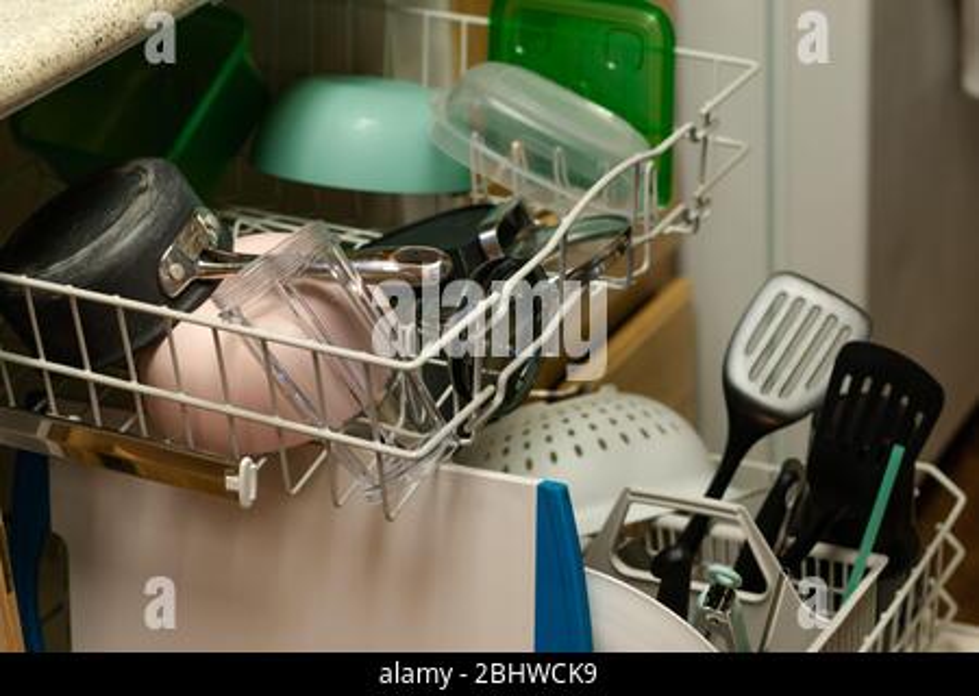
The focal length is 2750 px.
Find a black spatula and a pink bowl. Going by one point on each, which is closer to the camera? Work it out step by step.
Black spatula: pixel (764, 392), depth ≈ 236.0 cm
Pink bowl: pixel (255, 373), depth ≈ 201.4 cm
Depths: 201.4 < 236.0
Answer: pink bowl
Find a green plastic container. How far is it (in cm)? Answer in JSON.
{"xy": [155, 107], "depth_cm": 232.4}
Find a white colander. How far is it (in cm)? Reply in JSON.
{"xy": [597, 451], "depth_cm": 231.9}
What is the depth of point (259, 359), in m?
1.998
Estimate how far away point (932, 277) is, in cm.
293.8
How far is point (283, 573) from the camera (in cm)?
216.0
